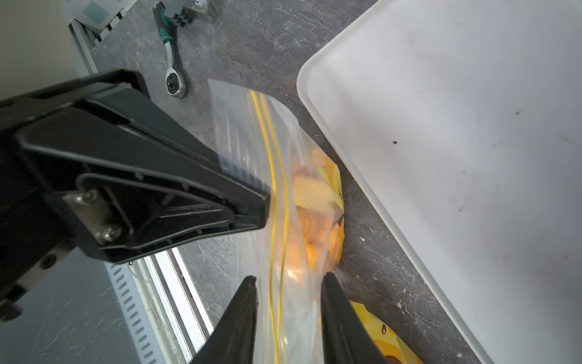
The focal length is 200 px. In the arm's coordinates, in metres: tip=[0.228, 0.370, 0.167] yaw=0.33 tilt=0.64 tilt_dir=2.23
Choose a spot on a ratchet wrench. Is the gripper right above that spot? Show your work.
Ratchet wrench: pixel (173, 72)
Where the gripper would land: (316, 240)
Gap right in the picture ≈ -0.205 m
Gap up in the picture ≈ 0.218 m
Picture right, in the arm's axes = (cos(yaw), sin(yaw)) = (cos(0.33), sin(0.33)) = (0.946, 0.324)
Picture up, in the arm's axes = (-sin(yaw), cos(yaw)) = (-0.324, 0.946)
Move = gap right × picture right + gap up × picture up = -0.205 × (0.946, 0.324) + 0.218 × (-0.324, 0.946) = (-0.265, 0.140) m
Goal = tip + move = (0.228, 0.370) + (-0.265, 0.140) = (-0.037, 0.510) m
Distance to move = √((-0.265)² + 0.140²) = 0.300 m
Lined up (within 0.02 m)? 0.300 ≥ 0.02, so no
